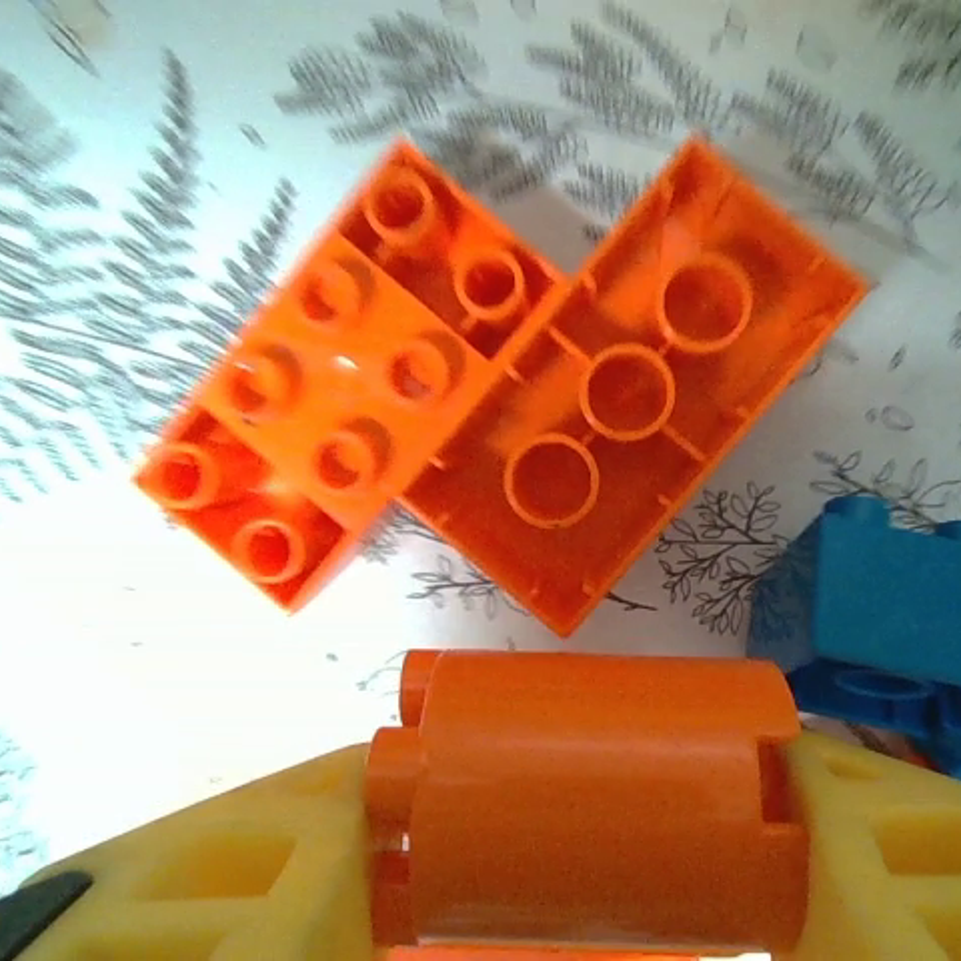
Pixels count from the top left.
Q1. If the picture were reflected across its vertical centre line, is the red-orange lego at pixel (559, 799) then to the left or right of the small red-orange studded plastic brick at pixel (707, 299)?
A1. Right.

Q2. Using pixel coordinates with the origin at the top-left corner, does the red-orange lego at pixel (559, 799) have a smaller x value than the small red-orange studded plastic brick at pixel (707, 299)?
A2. Yes.

